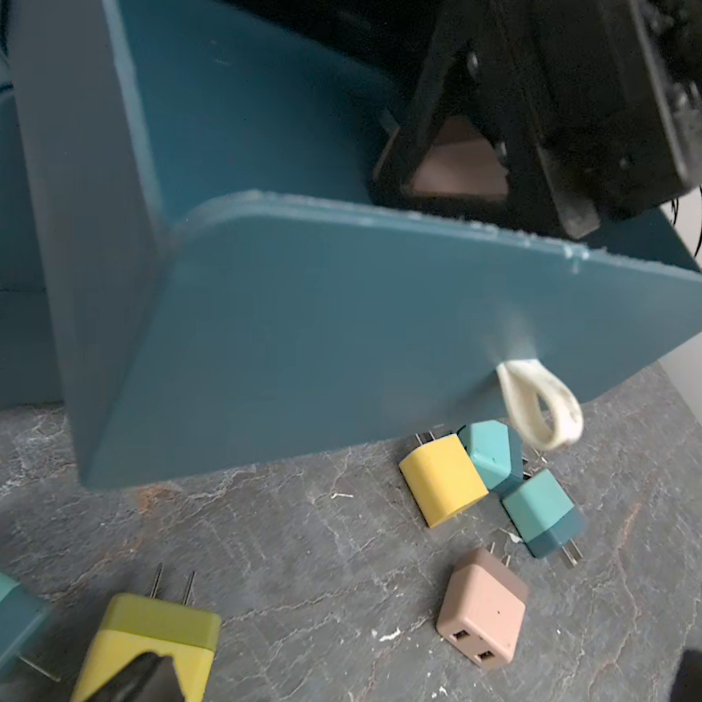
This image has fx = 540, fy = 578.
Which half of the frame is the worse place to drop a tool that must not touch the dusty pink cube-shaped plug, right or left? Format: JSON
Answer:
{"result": "right"}
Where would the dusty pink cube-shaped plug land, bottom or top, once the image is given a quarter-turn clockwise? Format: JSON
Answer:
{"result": "bottom"}
